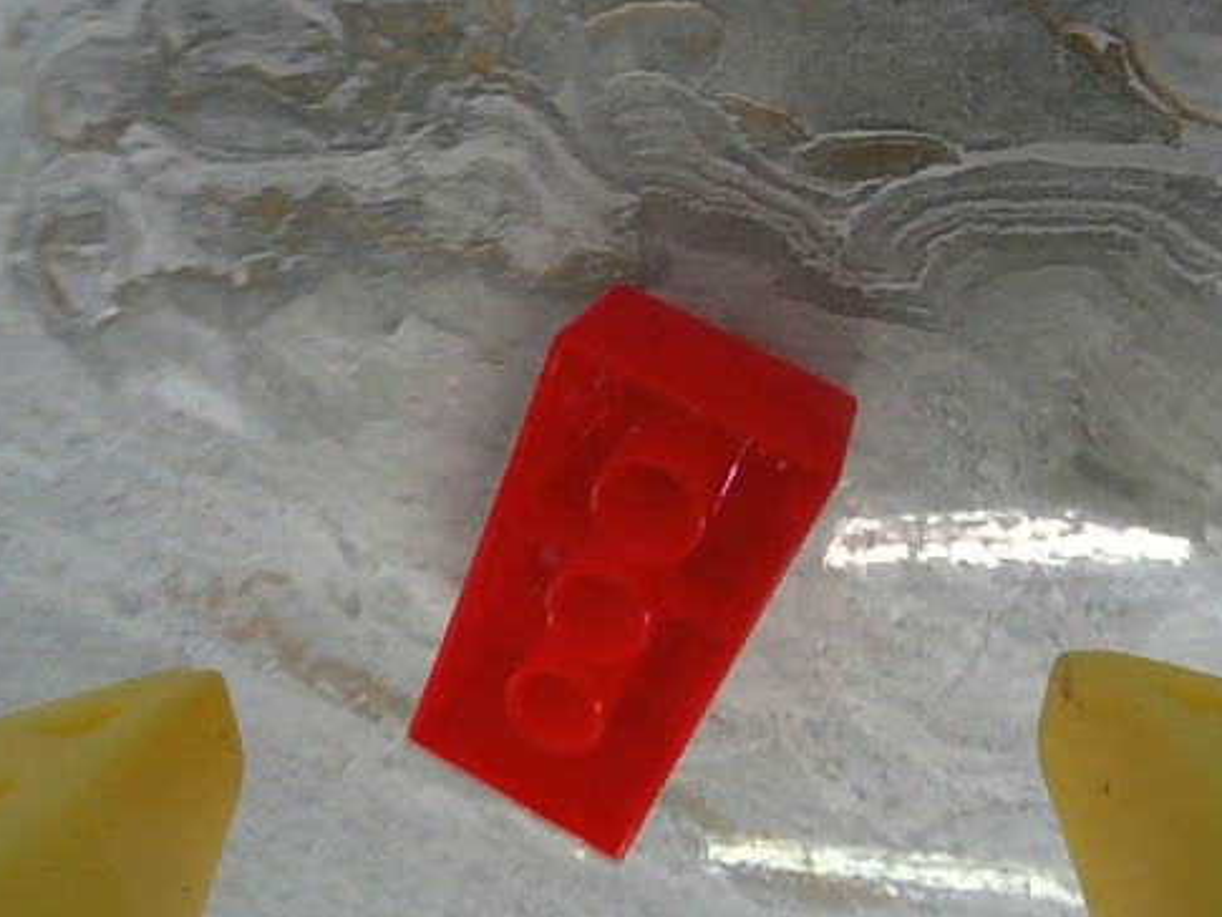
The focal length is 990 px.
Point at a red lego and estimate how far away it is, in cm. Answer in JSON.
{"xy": [679, 459], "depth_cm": 10.2}
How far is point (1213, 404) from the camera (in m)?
0.105
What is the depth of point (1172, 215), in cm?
10.0
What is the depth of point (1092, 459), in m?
0.111
